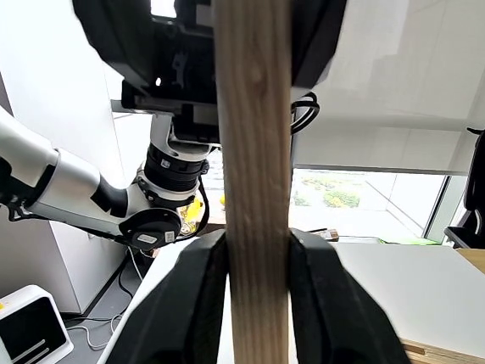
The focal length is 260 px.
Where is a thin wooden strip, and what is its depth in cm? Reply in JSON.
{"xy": [251, 27], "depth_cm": 7.3}
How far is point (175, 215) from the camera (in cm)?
32.8
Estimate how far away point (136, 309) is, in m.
0.062
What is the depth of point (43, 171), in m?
0.271
